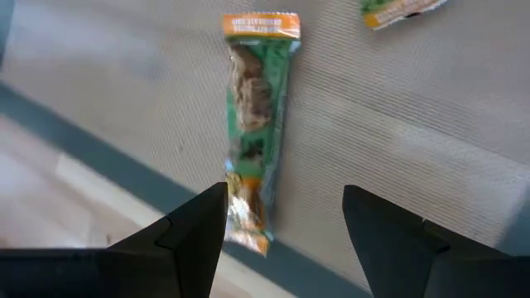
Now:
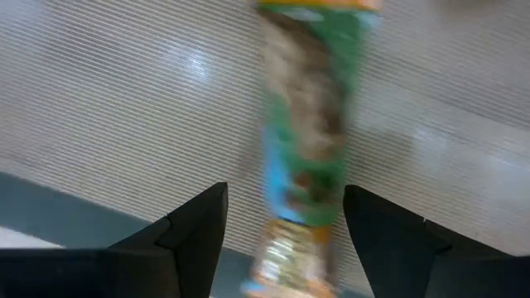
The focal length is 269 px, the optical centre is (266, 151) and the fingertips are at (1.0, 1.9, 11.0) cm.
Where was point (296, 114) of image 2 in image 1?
[240, 102]
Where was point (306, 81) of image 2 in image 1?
[248, 83]
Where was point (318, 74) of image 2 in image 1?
[255, 79]
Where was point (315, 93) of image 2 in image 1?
[252, 89]
